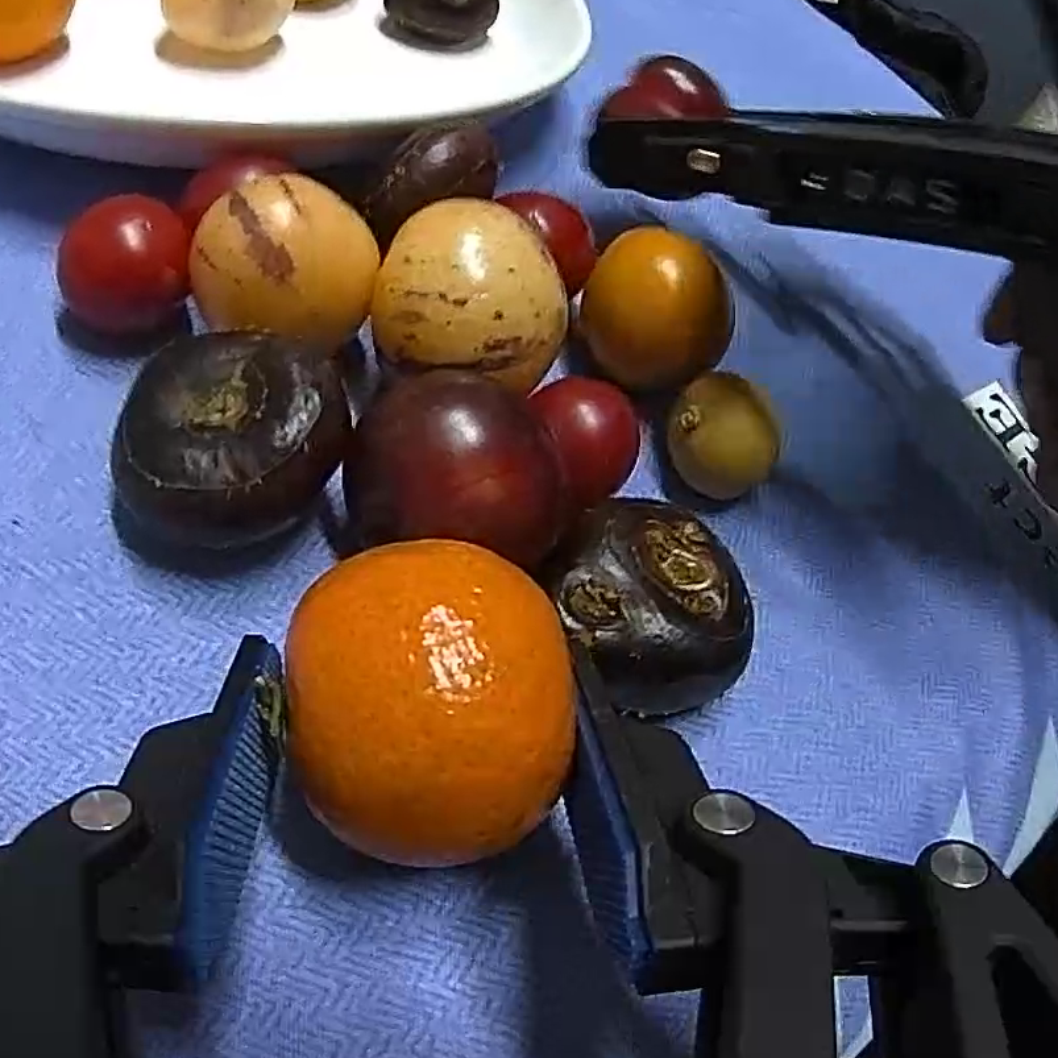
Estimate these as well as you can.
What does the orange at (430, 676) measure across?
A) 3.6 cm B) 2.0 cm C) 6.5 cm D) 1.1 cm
A
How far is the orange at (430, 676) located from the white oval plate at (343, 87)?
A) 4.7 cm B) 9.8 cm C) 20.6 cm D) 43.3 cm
C
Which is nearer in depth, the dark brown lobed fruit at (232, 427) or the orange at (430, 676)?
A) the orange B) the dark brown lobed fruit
A
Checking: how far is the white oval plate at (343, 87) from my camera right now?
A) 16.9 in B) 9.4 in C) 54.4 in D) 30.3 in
B
